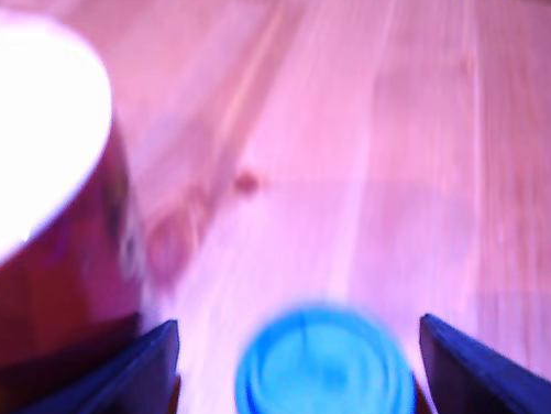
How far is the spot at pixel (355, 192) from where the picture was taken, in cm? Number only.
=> 19.0
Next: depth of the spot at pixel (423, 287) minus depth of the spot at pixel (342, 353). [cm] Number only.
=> 6.0
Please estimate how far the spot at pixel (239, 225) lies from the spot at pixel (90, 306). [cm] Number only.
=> 9.0
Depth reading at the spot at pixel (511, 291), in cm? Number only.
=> 15.7
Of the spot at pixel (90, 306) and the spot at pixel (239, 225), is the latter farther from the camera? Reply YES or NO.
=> YES.
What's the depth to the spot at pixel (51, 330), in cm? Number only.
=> 8.6
